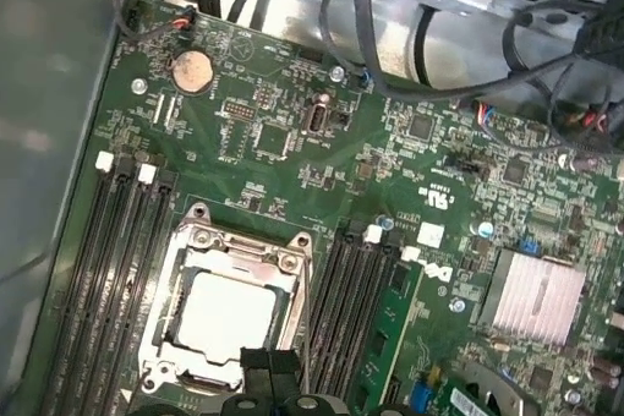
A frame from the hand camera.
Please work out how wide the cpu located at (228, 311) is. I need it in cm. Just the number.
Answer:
4.6
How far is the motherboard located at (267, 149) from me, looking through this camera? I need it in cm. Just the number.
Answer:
25.4
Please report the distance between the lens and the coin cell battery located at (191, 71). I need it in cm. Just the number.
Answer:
24.2
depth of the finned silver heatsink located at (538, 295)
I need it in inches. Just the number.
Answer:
10.1
